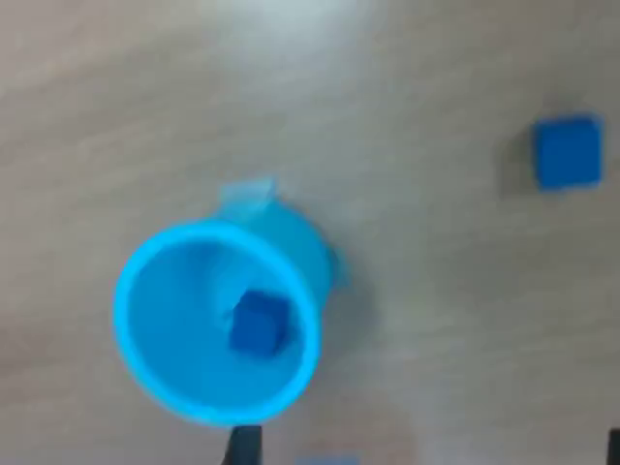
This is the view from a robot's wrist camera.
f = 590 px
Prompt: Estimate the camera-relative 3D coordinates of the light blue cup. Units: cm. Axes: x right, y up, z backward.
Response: (-7.0, -2.8, -32.6)

